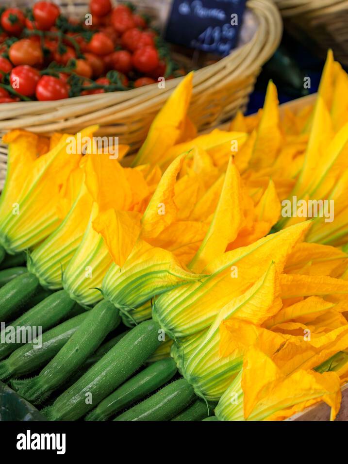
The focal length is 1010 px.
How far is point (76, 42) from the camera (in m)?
1.02
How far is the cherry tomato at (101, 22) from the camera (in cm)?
108.8
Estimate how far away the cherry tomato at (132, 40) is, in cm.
104.6
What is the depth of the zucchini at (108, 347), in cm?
73.3
